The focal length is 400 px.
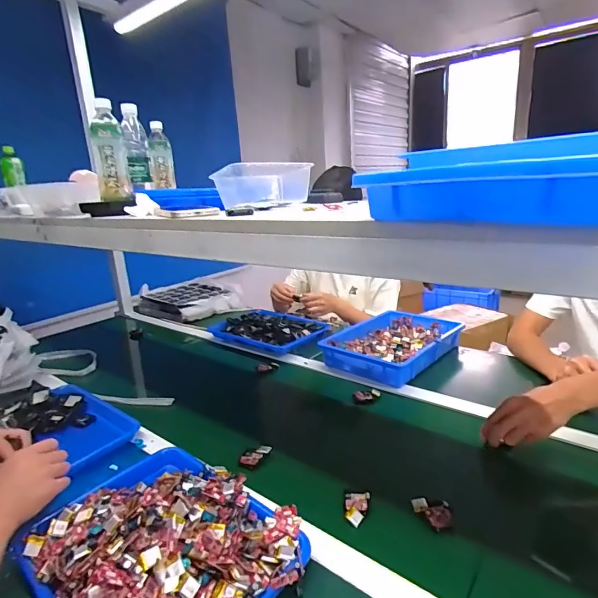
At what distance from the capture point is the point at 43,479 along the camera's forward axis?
0.54 m

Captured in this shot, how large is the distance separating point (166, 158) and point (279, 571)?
36.15 inches

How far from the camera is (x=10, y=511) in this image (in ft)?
1.62

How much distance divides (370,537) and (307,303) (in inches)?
31.71

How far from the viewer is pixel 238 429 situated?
1009 millimetres

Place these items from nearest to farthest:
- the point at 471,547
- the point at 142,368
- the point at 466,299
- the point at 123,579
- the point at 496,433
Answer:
the point at 123,579
the point at 471,547
the point at 496,433
the point at 142,368
the point at 466,299

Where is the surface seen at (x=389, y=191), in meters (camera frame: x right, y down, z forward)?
(0.077, -0.093, 0.347)

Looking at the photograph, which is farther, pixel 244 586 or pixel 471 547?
pixel 471 547

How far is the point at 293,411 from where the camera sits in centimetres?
115.0

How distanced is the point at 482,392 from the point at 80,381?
3.625 ft

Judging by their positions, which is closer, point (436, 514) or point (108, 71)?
point (436, 514)

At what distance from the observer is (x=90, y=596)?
1.412 feet

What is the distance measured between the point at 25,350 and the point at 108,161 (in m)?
0.58

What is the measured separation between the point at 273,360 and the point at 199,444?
29.2 cm

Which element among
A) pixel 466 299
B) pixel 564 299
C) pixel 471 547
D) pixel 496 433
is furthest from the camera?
pixel 466 299

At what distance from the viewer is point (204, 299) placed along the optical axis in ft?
4.67

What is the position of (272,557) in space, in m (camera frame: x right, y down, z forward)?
(-0.031, 0.305, 0.477)

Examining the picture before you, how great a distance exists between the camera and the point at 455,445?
1.19 m

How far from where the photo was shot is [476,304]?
2.68 m

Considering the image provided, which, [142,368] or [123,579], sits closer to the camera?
[123,579]

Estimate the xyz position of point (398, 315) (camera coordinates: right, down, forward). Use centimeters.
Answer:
(29.6, 5.0, 120.3)

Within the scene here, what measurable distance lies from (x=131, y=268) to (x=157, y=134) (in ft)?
2.15

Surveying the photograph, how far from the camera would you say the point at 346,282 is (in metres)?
1.38
